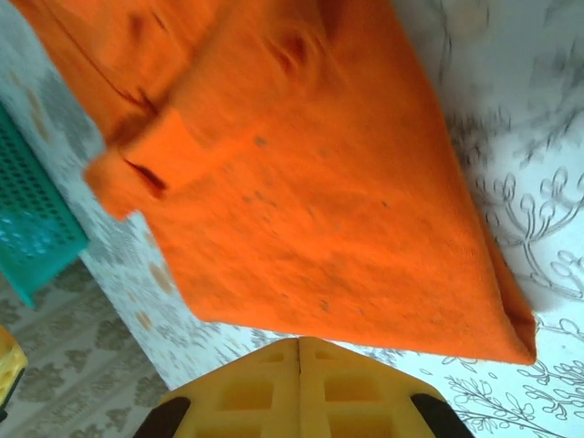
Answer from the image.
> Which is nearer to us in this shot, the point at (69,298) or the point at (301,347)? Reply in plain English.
That's the point at (301,347).
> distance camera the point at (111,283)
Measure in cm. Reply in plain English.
It's about 57.1 centimetres away.
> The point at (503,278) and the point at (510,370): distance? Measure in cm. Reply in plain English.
About 4.6 centimetres apart.
